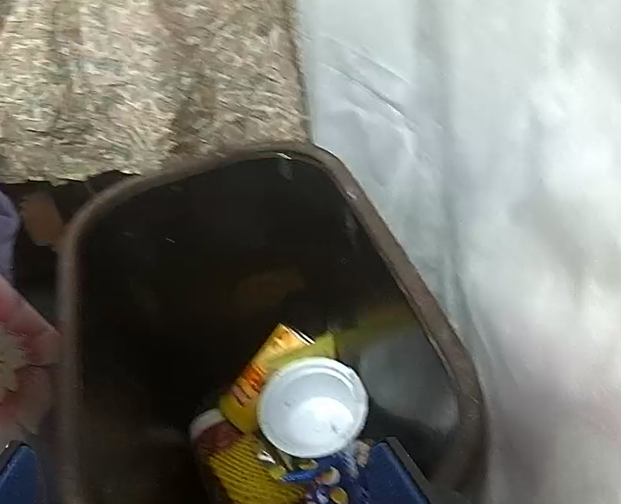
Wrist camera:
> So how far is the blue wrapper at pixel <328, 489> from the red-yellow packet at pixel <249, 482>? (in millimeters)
Best guess: 80 mm.
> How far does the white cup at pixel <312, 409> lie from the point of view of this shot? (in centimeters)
Close to 40.1 cm.
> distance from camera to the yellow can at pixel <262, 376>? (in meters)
0.451 m, roughly.
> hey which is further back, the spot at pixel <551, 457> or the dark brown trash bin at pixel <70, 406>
The more distant is the dark brown trash bin at pixel <70, 406>.
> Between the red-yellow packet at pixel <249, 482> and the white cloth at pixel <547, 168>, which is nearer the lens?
The white cloth is the nearer one.
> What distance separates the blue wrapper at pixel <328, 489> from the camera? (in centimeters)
34.7 cm.
